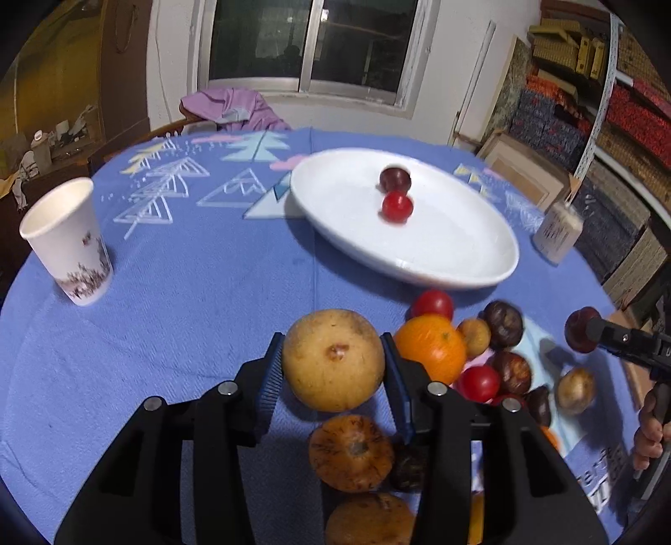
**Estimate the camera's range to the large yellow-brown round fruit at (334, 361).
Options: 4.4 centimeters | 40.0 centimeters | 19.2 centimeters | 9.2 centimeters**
9.2 centimeters

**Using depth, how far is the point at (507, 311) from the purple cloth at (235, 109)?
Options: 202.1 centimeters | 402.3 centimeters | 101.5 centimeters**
101.5 centimeters

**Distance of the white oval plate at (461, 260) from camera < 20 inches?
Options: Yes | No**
Yes

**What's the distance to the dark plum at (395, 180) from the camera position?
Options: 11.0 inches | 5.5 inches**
11.0 inches

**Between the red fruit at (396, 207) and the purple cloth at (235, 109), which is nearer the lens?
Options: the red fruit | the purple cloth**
the red fruit

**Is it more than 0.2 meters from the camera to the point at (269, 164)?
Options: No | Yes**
Yes

